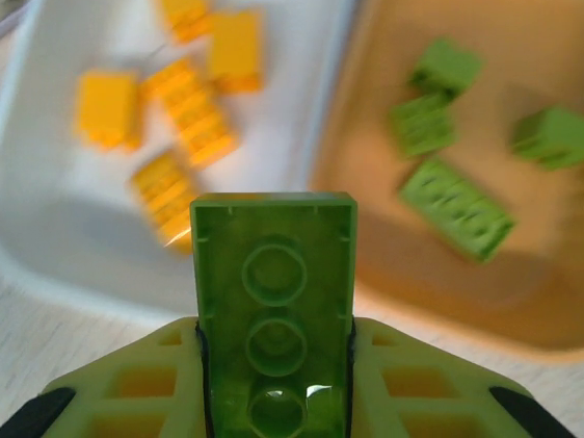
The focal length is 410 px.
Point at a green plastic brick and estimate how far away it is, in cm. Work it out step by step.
Pixel: (275, 255)
Edges: (198, 316), (351, 316)
Size in the image = 351 − 198 = 153 px
Actual size ≈ 2.8 cm
Depth = focal length × actual size / size in the image = 410 × 2.8 / 153 = 7.5 cm
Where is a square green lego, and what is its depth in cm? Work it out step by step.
Pixel: (446, 69)
Edges: (421, 56), (470, 85)
Size in the image = √((470 − 421)² + (85 − 56)²) = 57 px
Actual size ≈ 3.2 cm
Depth = focal length × actual size / size in the image = 410 × 3.2 / 57 = 23.0 cm
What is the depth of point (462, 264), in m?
0.246
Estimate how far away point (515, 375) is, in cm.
24.0
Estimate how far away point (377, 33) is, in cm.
25.6
